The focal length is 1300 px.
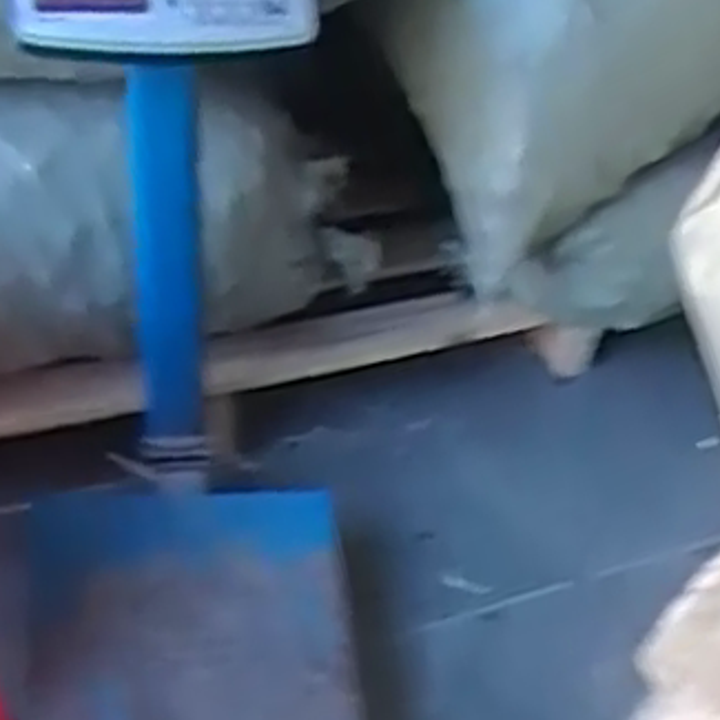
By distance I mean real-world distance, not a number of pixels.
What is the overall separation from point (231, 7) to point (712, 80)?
0.599 meters

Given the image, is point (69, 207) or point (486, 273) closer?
point (69, 207)

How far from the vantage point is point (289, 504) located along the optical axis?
1.384 meters

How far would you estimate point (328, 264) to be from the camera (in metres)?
1.545

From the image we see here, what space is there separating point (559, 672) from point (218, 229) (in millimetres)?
604

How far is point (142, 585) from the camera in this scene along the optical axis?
132.8 centimetres

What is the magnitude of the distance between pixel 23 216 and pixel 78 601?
418 mm

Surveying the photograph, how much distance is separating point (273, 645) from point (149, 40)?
0.564 meters

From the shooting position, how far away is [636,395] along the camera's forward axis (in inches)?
70.43

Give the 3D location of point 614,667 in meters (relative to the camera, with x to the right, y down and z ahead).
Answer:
(0.276, 0.333, 1.383)

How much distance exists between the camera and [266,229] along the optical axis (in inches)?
58.48

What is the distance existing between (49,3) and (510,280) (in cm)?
74.6

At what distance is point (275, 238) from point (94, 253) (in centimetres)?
22.8

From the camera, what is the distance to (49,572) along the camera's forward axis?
4.757 feet

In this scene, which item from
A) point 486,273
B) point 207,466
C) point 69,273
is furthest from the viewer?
point 486,273

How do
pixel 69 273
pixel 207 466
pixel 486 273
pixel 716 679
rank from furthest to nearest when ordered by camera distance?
pixel 486 273 > pixel 207 466 > pixel 69 273 > pixel 716 679

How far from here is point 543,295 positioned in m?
1.704

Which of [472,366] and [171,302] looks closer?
[171,302]

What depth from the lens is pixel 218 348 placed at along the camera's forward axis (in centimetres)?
156.6

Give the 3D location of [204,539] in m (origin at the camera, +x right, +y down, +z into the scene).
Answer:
(-0.169, 0.196, 1.406)

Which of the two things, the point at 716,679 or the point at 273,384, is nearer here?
the point at 716,679

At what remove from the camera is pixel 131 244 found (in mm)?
1410

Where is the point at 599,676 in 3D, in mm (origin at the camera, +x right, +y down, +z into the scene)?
(260, 344, 1386)
